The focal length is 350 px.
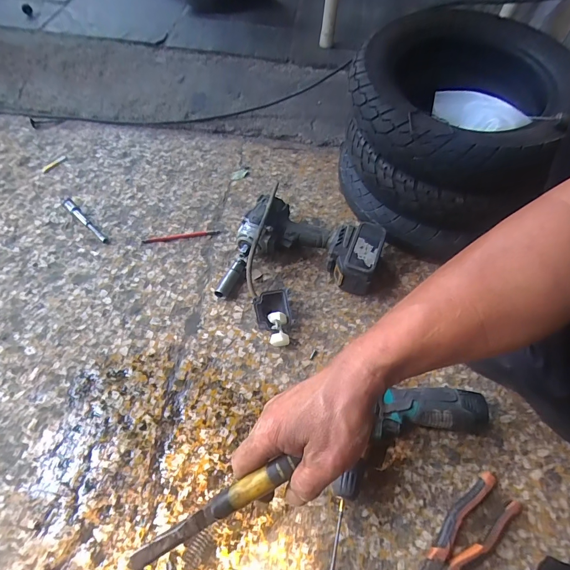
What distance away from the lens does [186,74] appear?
82.1cm

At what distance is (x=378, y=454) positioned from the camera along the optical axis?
0.48 m

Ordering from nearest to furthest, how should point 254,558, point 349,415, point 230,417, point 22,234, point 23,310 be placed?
1. point 349,415
2. point 254,558
3. point 230,417
4. point 23,310
5. point 22,234

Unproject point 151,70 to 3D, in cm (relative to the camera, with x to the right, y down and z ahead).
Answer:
(-31.2, -50.3, 82.4)

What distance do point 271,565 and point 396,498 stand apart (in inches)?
6.89

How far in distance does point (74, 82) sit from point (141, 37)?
19.3cm

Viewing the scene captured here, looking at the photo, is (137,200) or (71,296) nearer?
(71,296)

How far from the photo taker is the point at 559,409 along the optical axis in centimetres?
45.4

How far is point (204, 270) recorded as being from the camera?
63.2 centimetres

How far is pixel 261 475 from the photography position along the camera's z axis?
26.3cm

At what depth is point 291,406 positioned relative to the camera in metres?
0.27

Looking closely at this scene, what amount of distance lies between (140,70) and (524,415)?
1.03 m

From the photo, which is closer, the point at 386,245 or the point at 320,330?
the point at 320,330

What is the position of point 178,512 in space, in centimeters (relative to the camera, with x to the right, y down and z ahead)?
(-13.3, 28.5, 44.0)

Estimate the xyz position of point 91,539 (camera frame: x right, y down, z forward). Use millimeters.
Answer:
(-232, 305, 422)

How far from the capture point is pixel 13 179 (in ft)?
2.36

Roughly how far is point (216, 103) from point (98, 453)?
73.3 cm

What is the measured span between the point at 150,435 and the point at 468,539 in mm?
430

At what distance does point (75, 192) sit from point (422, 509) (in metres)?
0.81

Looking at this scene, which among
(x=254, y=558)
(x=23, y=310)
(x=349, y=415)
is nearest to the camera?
(x=349, y=415)

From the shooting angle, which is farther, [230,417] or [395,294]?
[395,294]

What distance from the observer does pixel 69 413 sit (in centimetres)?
49.4

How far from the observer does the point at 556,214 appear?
25.3 cm
